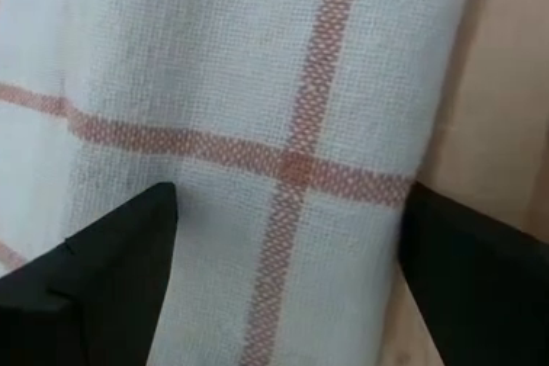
For the fingertips to be even with the cloth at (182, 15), the arm must advance 1.4 cm.
Centering the claw on the cloth means moving it 2.5 cm to the left and 4.2 cm up.
